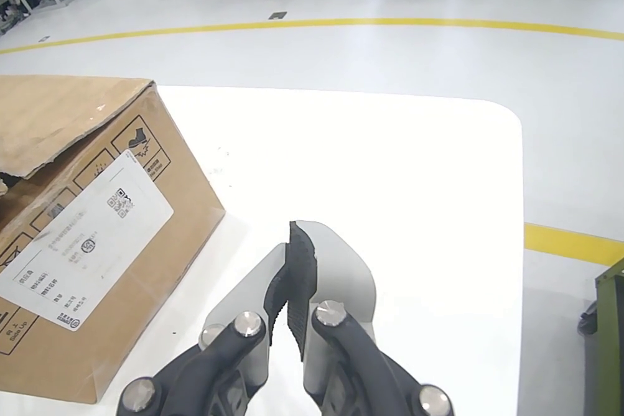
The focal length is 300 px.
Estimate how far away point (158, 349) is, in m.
0.29
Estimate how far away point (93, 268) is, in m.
0.23
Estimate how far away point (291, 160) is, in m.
0.39
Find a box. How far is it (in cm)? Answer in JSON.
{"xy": [61, 227], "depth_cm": 20.2}
